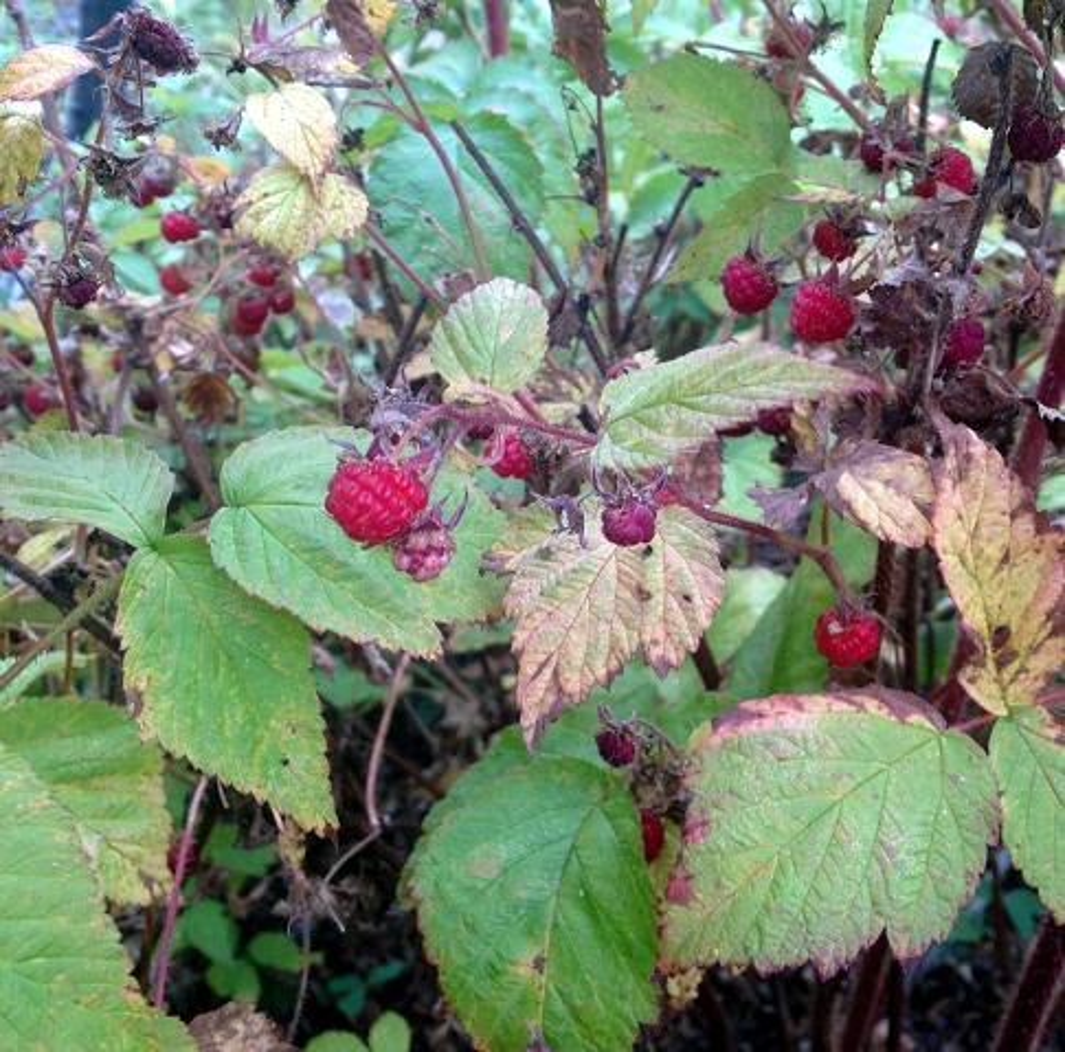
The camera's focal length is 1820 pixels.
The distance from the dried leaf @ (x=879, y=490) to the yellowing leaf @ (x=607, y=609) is 5.8 centimeters.
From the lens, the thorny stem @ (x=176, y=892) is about 42.6 centimeters away.
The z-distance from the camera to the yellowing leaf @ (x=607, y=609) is 35.0 centimeters.
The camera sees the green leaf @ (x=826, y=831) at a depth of 35.4 centimeters.
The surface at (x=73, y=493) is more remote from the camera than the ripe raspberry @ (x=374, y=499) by 5.6 centimeters.
